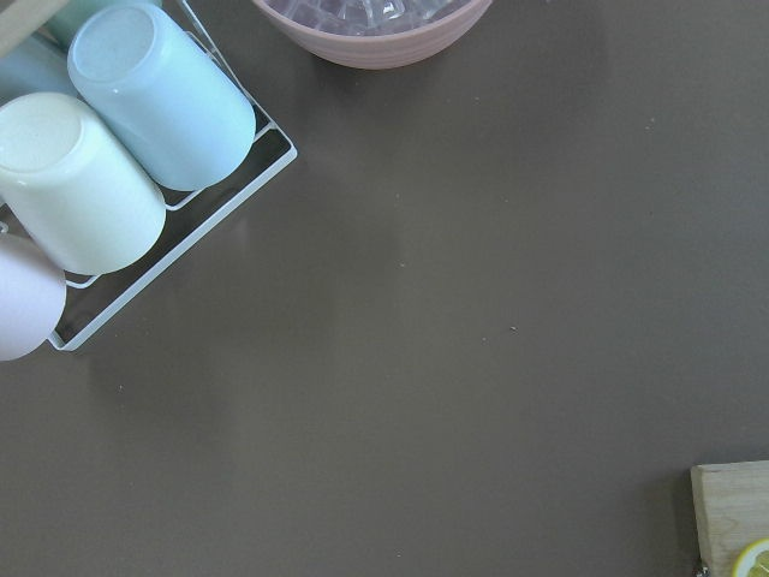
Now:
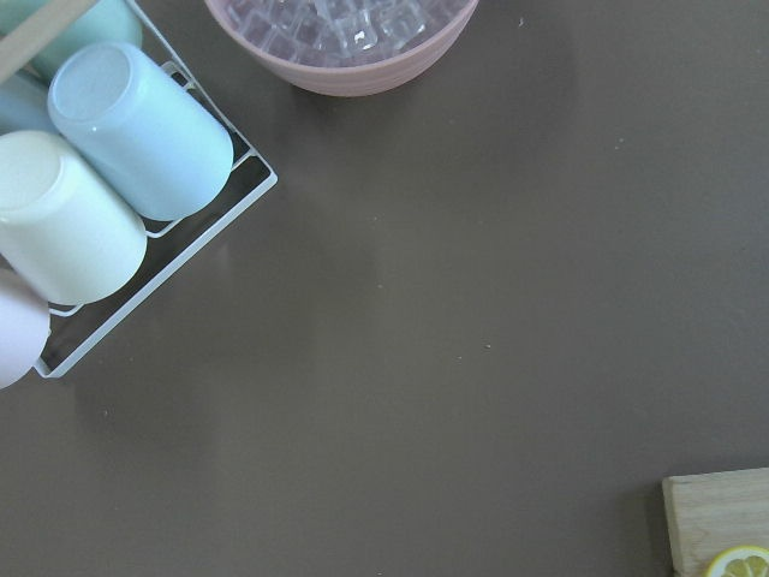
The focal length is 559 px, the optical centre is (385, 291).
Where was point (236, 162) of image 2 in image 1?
[257, 134]
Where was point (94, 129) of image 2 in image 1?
[115, 91]
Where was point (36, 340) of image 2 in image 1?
[52, 311]
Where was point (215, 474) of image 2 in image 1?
[231, 452]
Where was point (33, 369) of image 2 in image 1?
[47, 341]
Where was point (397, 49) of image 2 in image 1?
[425, 19]
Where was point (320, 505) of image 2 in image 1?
[336, 486]
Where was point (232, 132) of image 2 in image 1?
[253, 104]
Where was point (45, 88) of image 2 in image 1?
[62, 51]
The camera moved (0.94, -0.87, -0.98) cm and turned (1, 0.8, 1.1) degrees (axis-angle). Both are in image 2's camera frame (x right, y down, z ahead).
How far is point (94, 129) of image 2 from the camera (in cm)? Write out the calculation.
Same point in image 1: (115, 91)
Lens distortion: small
Corrected for the turn = (115, 91) rotated by (-1, -0.8, -1.1) degrees = (103, 106)
Shift in y = 106 - 129 = -23 px
Pixels from centre = 106 - 291 = -185 px
Depth = (focal length * move down - pixels from centre * move ahead) / shift = (559 * (-0.87) - (-185) * (-0.98)) / (-23) = (-486.33 - 181.3) / (-23) = -667.63 / (-23) = 29.0 cm
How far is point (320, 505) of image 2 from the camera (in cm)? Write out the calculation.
Same point in image 1: (336, 486)
Lens distortion: small
Corrected for the turn = (336, 486) rotated by (-1, -0.8, -1.1) degrees = (332, 498)
Shift in x = 332 - 320 = 12 px
Pixels from centre = 332 - 385 = -53 px
Depth = (focal length * move right - pixels from centre * move ahead) / shift = (559 * 0.94 - (-53) * (-0.98)) / 12 = (525.46 - 51.94) / 12 = 473.52 / 12 = 39.5 cm
